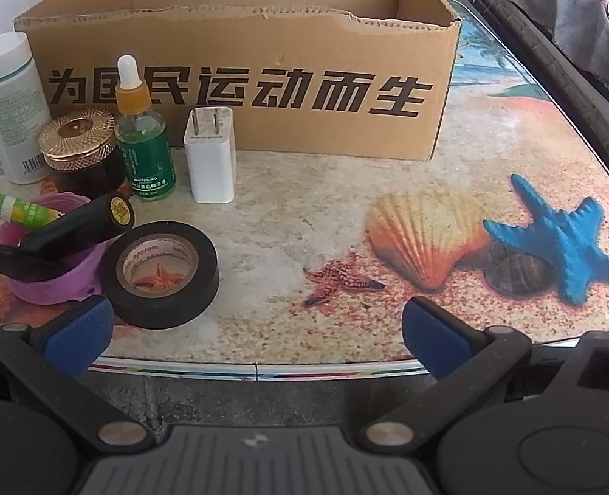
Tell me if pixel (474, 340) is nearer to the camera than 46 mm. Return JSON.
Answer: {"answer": false}
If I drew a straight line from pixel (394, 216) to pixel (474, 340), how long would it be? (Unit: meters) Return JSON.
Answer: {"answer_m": 0.203}
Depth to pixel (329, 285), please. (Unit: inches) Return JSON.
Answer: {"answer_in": 10.1}
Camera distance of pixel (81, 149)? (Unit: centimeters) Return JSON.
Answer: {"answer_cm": 26.0}
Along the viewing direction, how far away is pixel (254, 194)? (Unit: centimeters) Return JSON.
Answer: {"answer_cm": 29.8}
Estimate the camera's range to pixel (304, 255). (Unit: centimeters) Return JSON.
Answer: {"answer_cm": 26.8}
